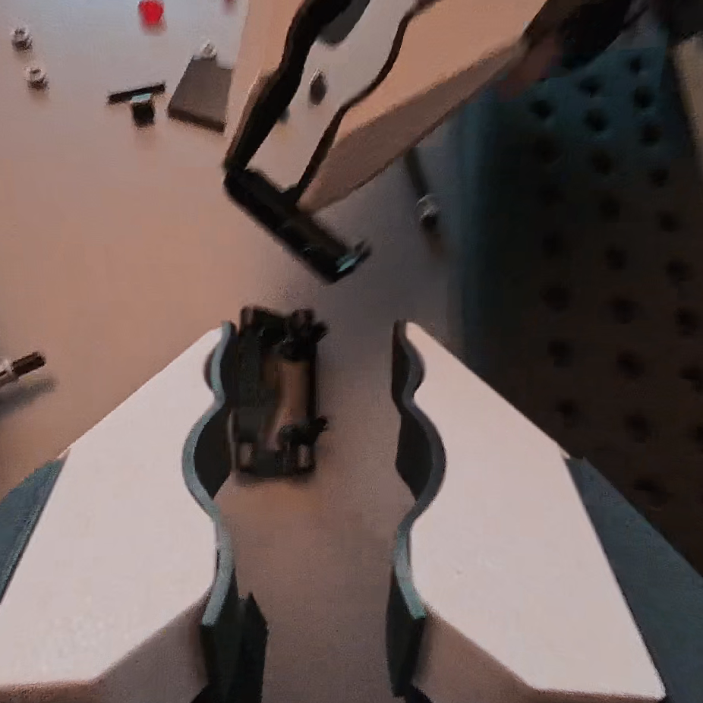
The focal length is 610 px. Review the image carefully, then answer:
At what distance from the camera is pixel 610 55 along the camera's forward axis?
0.923 feet

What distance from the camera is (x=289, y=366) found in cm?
19.5

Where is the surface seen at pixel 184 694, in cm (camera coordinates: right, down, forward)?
(-2.0, 4.1, 6.8)

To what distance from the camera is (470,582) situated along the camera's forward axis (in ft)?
0.239

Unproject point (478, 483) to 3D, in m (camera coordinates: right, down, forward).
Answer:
(0.018, 0.020, 0.089)

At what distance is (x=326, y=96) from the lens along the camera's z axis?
271 millimetres

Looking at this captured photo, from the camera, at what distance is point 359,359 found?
214 mm

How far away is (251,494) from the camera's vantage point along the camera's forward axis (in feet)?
0.607

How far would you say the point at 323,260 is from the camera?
0.495 feet

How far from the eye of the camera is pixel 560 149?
0.822 feet

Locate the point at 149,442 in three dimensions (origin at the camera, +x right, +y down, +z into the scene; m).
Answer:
(-0.032, 0.015, 0.094)

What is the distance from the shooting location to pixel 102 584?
0.070 m
